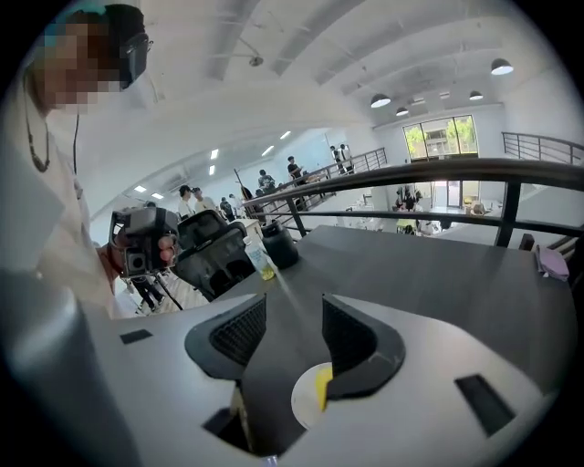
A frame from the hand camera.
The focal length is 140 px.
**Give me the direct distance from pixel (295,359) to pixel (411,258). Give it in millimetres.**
452 mm

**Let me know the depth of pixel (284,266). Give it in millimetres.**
621 mm

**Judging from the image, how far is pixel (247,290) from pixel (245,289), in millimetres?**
16 mm

